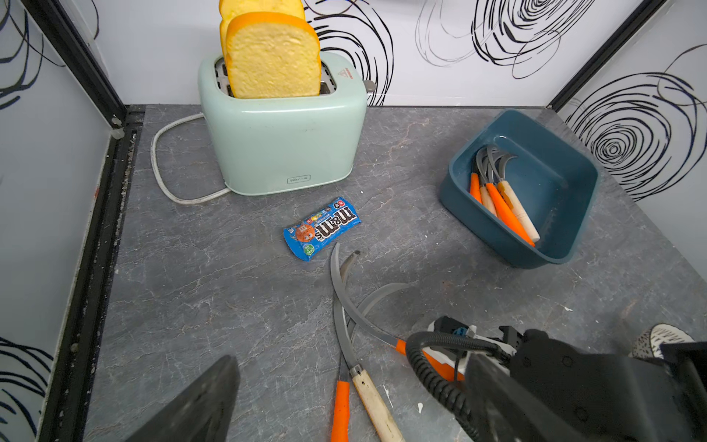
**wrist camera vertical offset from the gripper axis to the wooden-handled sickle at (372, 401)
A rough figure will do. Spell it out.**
down: twenty-two centimetres

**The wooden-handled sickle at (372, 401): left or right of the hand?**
right

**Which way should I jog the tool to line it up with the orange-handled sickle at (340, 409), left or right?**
left

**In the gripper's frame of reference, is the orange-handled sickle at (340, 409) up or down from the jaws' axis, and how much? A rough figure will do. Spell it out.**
down: twenty-three centimetres

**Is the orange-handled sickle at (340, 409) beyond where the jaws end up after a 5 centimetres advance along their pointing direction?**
yes

